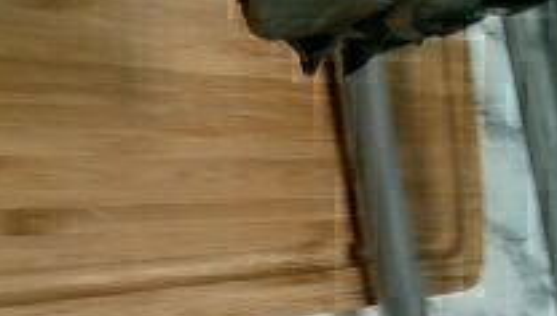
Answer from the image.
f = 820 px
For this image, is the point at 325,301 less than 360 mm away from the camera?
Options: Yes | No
Yes
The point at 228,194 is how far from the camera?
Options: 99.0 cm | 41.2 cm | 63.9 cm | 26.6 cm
26.6 cm
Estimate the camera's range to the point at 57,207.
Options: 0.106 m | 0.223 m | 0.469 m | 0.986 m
0.223 m
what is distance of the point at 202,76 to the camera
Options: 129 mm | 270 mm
270 mm
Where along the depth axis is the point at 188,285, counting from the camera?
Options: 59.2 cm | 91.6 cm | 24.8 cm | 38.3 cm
24.8 cm
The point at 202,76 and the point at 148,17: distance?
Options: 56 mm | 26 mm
26 mm
